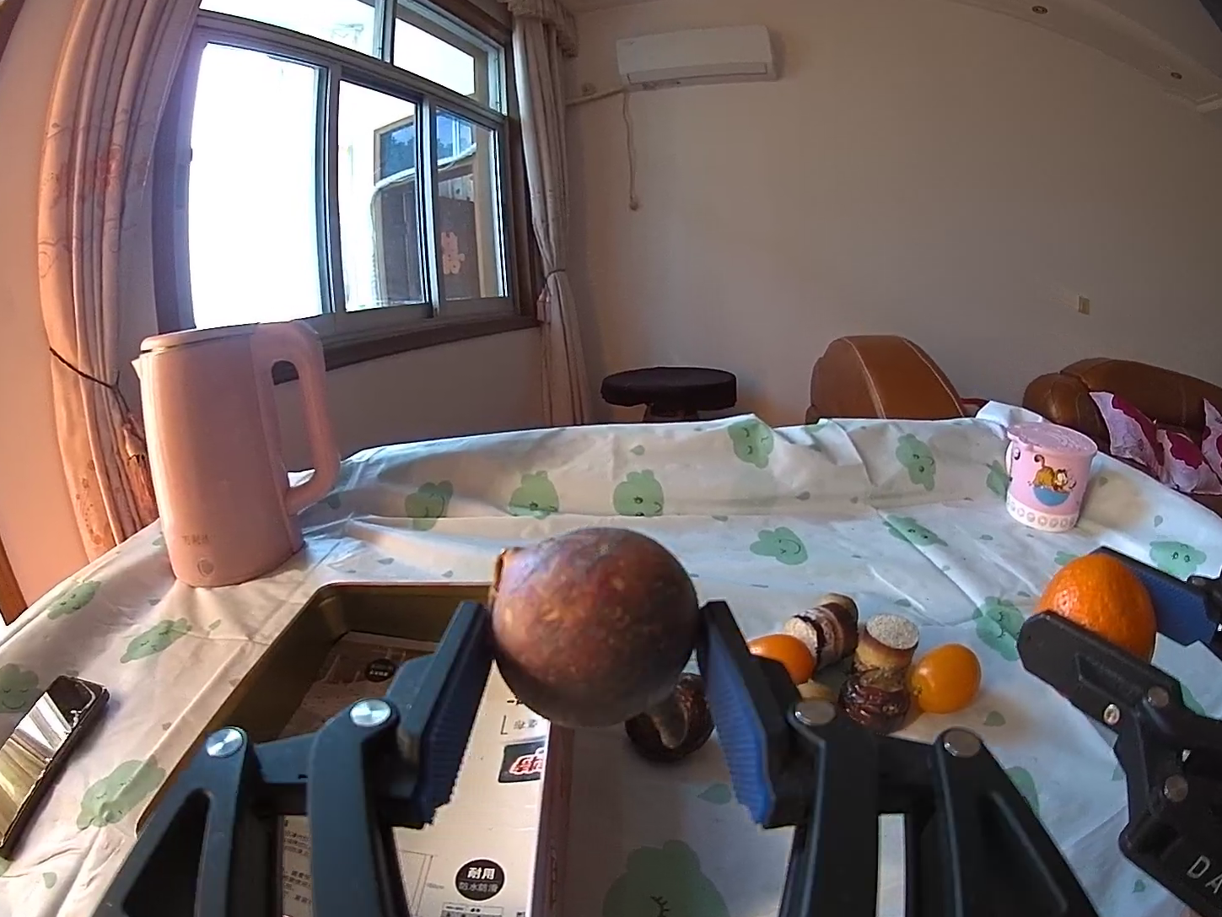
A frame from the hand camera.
Could you tell me the width of the round brown mottled fruit at column 596, row 636? I need it in centimeters. No need to be exact. Spell it out.
Answer:
Four centimetres.
I need to know which of the dark wrinkled fruit at column 672, row 725 and the tall pale-pink electric kettle at column 229, row 455 is farther from the camera.
Answer:
The tall pale-pink electric kettle.
